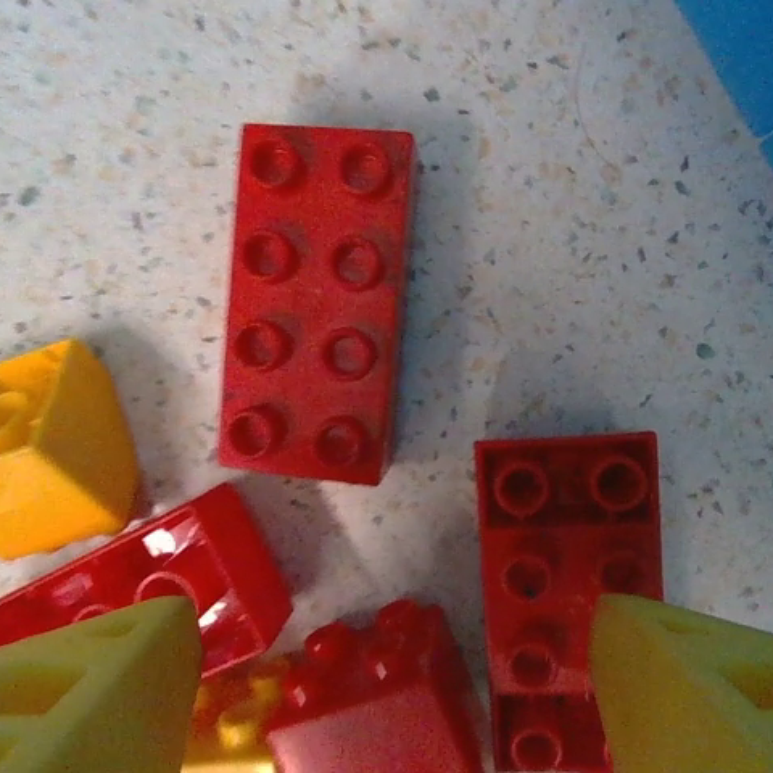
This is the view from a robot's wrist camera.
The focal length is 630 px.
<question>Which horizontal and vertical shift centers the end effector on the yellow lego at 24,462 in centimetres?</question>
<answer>left 6.7 / up 1.0</answer>
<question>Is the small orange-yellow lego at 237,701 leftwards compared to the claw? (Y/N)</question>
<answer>Y</answer>
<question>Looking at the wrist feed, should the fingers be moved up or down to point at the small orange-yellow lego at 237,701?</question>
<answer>down</answer>
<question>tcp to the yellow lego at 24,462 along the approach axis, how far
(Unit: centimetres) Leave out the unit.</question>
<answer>2.8</answer>
